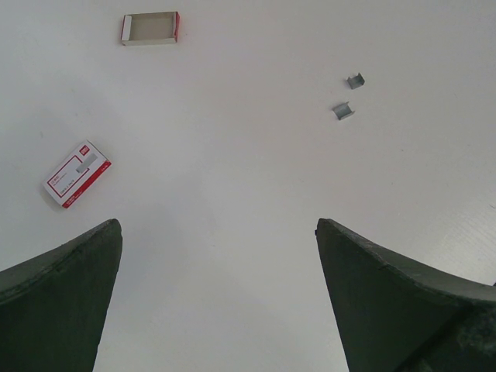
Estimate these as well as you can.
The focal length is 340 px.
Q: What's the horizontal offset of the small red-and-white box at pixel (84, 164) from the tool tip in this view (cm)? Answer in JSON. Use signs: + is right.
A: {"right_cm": -14.7}
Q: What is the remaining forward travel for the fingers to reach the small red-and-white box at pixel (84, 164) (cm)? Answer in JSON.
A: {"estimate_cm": 16.8}
